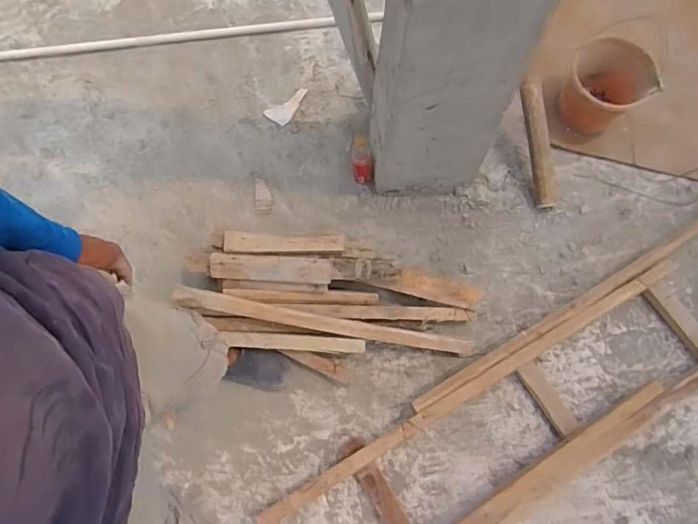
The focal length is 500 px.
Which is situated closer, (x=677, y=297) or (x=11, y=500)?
(x=11, y=500)

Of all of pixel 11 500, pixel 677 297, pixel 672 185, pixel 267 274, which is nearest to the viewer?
pixel 11 500

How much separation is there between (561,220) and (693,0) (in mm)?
1099

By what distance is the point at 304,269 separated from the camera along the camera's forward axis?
124.0cm

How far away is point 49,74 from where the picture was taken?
1.66 m

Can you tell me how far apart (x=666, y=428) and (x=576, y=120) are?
0.93m

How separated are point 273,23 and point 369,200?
0.77m

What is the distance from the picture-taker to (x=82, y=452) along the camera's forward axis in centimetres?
37.3

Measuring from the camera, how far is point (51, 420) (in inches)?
13.26

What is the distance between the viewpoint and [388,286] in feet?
4.34

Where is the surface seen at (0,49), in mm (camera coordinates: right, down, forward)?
(-1177, -721, 1696)

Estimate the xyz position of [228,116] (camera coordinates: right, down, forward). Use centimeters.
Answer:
(-39.3, -47.5, 163.9)

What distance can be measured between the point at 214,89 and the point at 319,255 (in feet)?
2.52

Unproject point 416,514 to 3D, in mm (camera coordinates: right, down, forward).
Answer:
(164, 615, 1222)

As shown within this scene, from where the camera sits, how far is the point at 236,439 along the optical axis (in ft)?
4.18

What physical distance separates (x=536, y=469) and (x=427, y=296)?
48.9cm

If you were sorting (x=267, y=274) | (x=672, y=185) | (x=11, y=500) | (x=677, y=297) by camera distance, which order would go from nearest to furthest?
(x=11, y=500)
(x=267, y=274)
(x=677, y=297)
(x=672, y=185)

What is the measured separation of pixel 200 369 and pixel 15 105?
1339 millimetres

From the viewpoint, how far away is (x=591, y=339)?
4.604ft

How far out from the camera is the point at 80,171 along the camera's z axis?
4.944 feet

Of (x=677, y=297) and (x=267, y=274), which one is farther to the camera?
(x=677, y=297)

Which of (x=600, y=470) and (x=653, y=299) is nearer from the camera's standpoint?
(x=600, y=470)

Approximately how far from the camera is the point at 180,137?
1583mm
